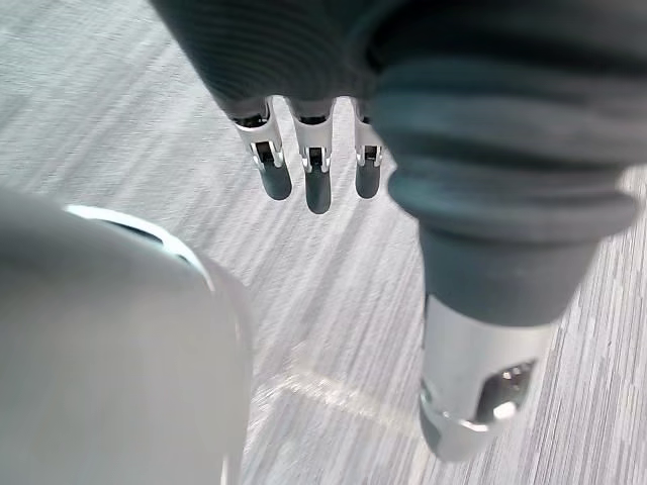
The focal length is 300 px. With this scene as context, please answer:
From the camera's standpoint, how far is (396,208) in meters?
0.693

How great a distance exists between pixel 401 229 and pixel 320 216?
20.7cm

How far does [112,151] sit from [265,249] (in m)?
0.265

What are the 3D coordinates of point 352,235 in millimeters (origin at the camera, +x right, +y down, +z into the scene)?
(43, -32, 628)

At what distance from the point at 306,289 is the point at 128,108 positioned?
1.323ft

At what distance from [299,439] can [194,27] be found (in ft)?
1.988

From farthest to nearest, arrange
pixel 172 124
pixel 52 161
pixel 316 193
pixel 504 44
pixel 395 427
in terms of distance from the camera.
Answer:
pixel 395 427, pixel 172 124, pixel 52 161, pixel 316 193, pixel 504 44

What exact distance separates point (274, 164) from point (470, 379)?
108 mm

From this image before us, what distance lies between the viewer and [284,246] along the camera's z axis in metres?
0.556

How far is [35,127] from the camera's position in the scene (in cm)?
41.1

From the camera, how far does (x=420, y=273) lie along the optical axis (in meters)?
0.709

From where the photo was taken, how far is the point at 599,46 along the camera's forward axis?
0.040 m

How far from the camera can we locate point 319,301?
0.578m

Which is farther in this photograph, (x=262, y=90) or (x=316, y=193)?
(x=316, y=193)

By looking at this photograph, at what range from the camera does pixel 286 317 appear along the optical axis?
54.4 centimetres

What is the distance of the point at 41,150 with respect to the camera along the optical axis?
412 mm

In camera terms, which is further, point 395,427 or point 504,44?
point 395,427

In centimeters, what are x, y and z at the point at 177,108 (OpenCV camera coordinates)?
(-25.0, -23.2, 49.8)

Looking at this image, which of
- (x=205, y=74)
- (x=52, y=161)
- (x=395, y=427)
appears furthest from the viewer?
(x=395, y=427)

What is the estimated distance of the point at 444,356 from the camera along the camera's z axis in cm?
6.7

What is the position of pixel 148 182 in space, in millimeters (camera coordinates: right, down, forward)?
(-279, -105, 467)
